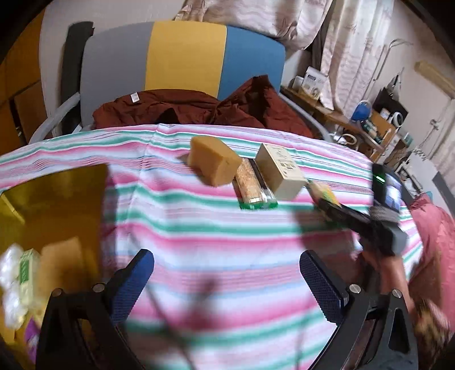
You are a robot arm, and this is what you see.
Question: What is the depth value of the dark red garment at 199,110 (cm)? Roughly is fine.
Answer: 75cm

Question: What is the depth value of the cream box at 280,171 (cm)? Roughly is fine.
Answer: 26cm

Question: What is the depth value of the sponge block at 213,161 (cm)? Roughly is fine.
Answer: 24cm

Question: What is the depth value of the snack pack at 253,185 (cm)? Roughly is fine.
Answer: 26cm

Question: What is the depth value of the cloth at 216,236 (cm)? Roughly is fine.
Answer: 21cm

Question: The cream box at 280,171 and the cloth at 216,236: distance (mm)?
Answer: 137mm

